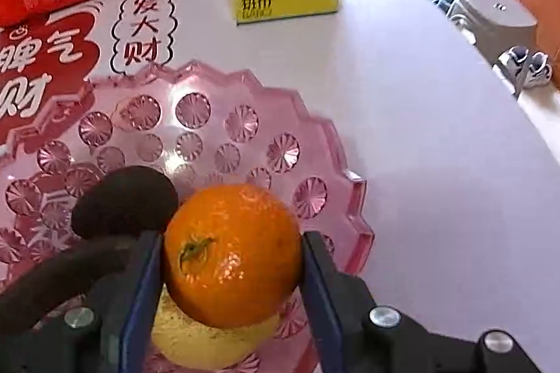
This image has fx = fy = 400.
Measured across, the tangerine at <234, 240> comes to 1.5 inches.
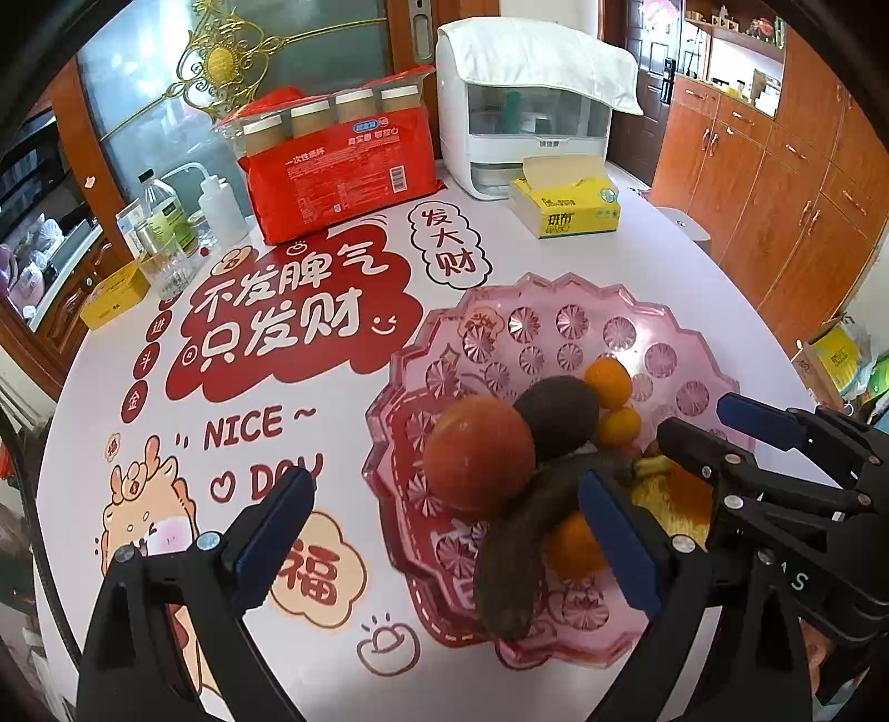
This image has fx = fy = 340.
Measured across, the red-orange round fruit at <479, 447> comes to 2.5 inches.
